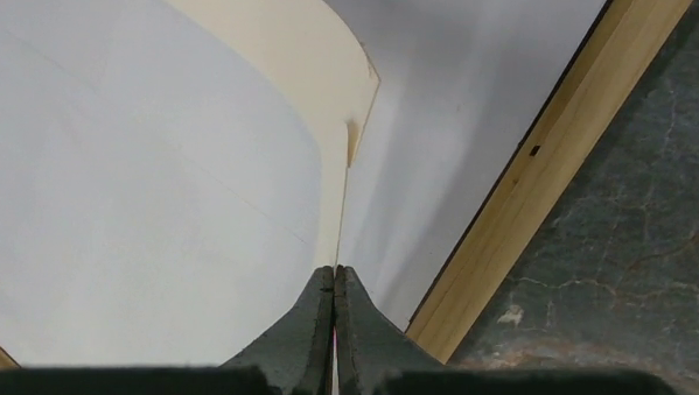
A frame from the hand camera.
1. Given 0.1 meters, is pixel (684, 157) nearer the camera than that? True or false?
false
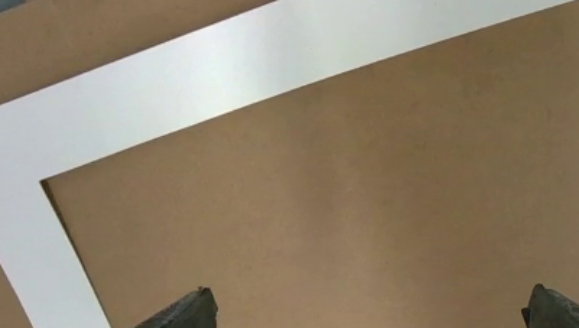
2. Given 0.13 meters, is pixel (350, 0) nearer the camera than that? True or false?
false
